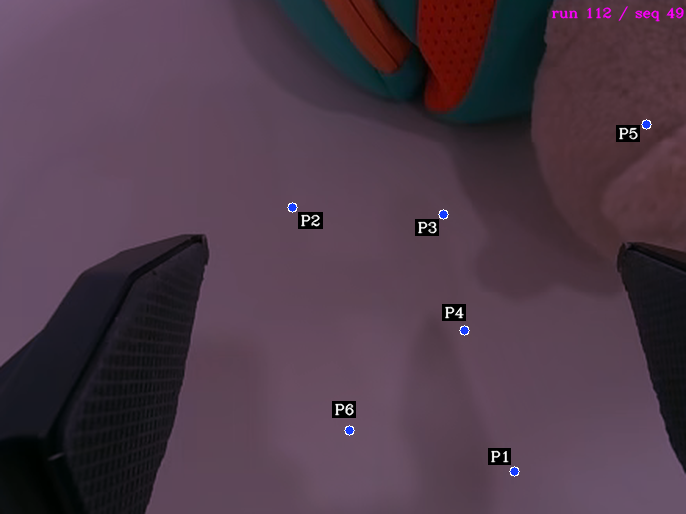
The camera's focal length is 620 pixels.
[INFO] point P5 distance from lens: 13.2 centimeters
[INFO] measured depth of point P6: 16.9 centimeters
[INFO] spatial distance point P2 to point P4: 6.9 centimeters
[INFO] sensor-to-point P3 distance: 20.0 centimeters
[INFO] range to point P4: 18.1 centimeters
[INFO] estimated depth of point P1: 16.0 centimeters
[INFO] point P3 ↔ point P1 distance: 8.1 centimeters
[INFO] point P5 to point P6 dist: 10.7 centimeters
